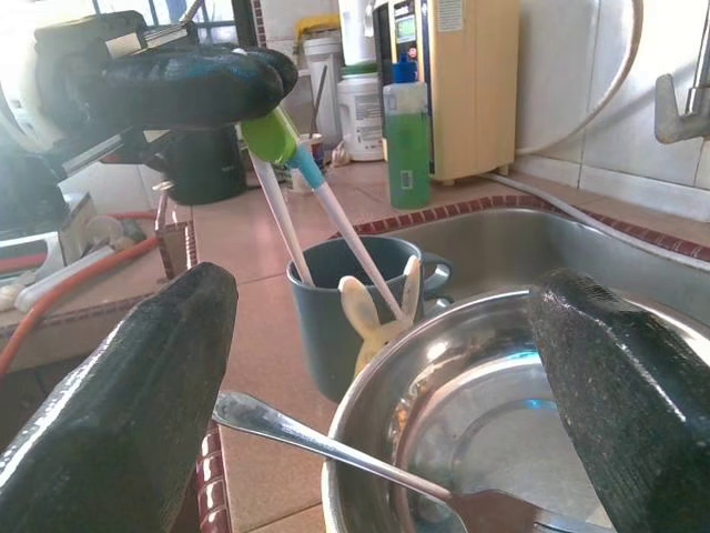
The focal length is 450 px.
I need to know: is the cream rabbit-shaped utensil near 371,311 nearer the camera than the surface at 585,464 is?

No.

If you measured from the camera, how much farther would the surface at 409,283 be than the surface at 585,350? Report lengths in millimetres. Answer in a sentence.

From the camera, the surface at 409,283 is more distant than the surface at 585,350 by 177 mm.

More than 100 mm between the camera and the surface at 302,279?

Yes.

